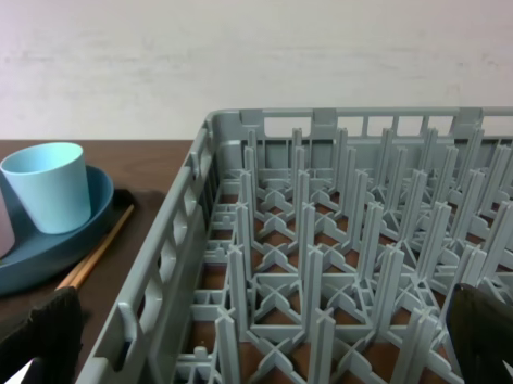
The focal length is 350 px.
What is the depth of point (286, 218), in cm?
40.9
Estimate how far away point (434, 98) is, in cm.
56.5
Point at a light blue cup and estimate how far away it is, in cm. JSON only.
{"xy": [44, 181], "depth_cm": 33.5}
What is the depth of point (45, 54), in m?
0.561
